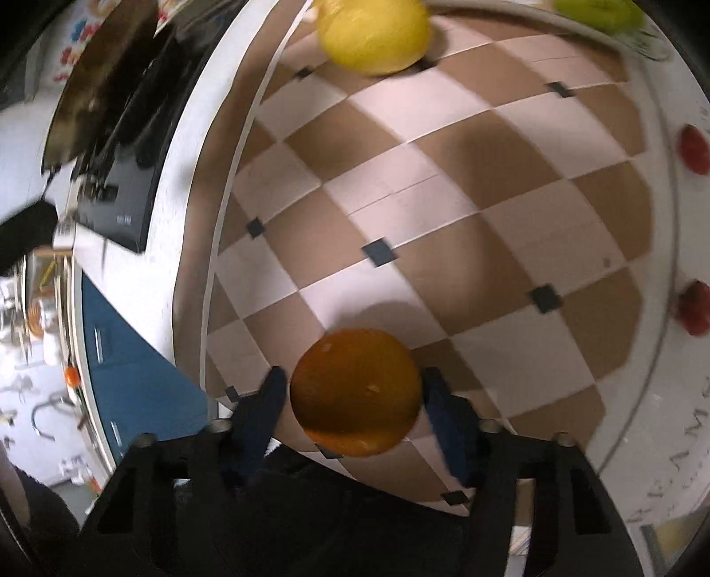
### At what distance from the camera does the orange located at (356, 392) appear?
Around 9.1 cm.

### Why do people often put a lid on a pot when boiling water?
The lid keeps heat in, so the water boils faster.

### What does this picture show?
It shows a gripper over a brown and white checkered surface in a kitchen, with several fruits and a stove with a pan nearby.

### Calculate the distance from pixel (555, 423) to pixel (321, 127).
22.1 cm or so.

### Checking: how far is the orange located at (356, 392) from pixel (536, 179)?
Around 12.9 cm.

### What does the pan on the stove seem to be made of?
Metal

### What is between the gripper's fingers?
A round orange fruit

